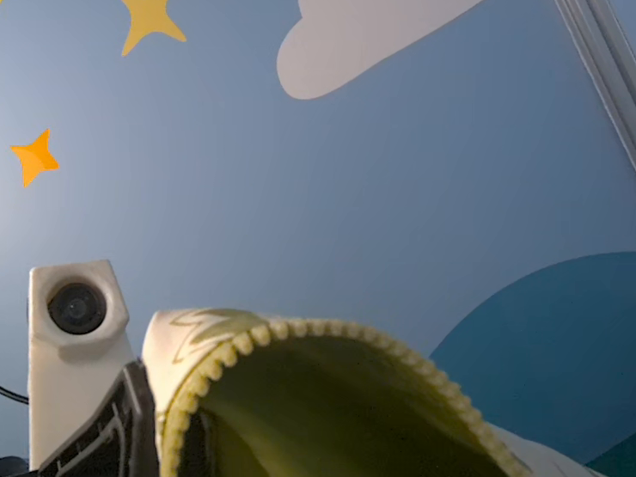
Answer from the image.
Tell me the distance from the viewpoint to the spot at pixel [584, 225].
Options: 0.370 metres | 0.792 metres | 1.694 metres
0.792 metres
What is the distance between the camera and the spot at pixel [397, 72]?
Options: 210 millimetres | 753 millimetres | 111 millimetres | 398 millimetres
753 millimetres
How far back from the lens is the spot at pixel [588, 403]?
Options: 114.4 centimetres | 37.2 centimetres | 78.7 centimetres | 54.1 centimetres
78.7 centimetres
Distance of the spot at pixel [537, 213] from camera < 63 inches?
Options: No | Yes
Yes
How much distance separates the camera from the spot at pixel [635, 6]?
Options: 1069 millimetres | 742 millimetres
742 millimetres
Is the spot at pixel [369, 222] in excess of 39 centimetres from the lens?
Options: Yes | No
Yes
